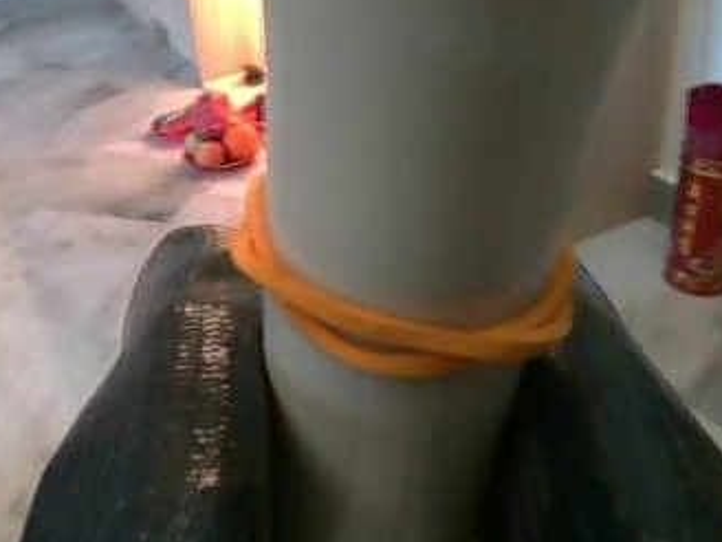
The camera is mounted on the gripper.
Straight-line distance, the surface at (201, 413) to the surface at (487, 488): 3 cm.
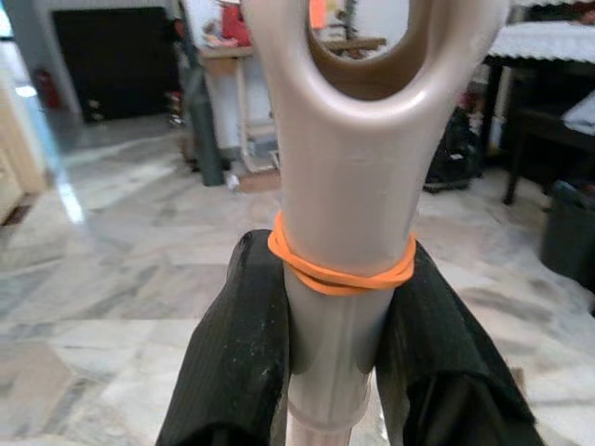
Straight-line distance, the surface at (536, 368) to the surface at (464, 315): 119 cm.
